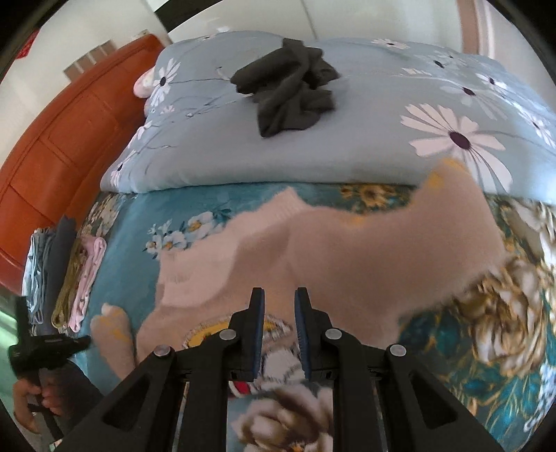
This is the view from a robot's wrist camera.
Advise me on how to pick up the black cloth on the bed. Pinch a raised fold of the black cloth and lift slowly so the bedding underneath isn't dragged along.
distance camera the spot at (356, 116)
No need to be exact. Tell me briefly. It's about 0.29m away.
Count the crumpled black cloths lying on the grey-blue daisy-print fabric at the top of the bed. There is one crumpled black cloth there.
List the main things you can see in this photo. Floral bedding, a black cloth, beige fabric, folded clothes, wooden bed frame, gripper parts
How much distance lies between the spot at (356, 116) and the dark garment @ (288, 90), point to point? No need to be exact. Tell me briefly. Straight line: 0.13m.
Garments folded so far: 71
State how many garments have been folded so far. 71 garments
